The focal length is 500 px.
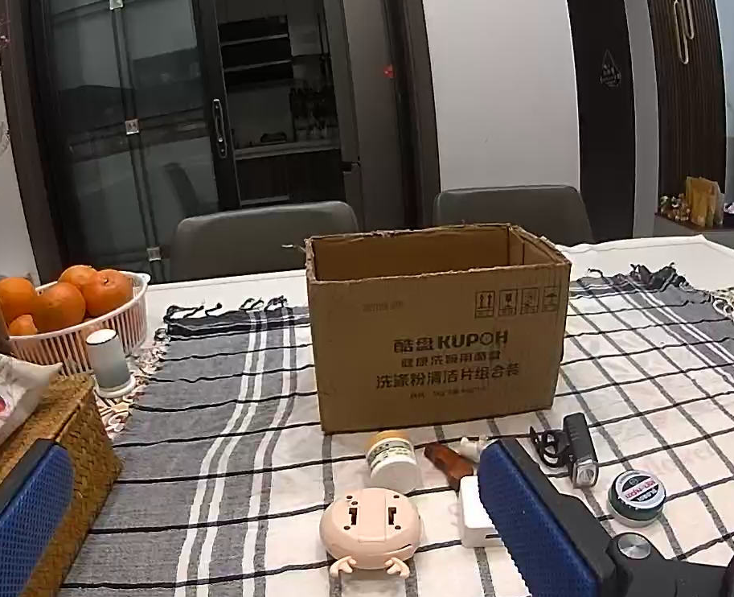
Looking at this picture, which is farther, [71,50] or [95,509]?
[71,50]

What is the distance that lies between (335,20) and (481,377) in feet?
5.612

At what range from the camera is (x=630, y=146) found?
2.915 meters

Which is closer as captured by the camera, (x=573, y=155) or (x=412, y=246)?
(x=412, y=246)

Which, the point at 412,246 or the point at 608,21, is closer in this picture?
the point at 412,246

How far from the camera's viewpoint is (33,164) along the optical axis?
4.946 ft

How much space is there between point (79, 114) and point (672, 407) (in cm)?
194.9

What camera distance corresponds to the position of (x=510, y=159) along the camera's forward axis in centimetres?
171.6

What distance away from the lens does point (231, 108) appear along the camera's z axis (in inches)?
138.02

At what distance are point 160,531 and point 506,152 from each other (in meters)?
1.690

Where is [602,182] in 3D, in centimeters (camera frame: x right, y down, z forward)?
(180.7, -85.4, 336.8)

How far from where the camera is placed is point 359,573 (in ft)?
0.975

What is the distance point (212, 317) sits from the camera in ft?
2.352

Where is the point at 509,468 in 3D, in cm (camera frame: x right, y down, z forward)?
(3.3, 3.7, 10.4)

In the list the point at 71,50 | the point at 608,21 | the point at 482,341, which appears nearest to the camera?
the point at 482,341

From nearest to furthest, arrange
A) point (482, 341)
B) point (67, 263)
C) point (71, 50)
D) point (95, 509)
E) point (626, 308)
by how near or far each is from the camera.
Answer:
1. point (95, 509)
2. point (482, 341)
3. point (626, 308)
4. point (71, 50)
5. point (67, 263)

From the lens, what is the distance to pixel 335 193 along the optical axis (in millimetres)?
3610

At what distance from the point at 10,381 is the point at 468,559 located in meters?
0.355

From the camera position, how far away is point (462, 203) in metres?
1.000

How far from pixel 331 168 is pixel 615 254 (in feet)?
9.499

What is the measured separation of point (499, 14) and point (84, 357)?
169.7cm

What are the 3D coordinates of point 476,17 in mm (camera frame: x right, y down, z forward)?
(426, -977, 1521)

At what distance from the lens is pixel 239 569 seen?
0.298 m
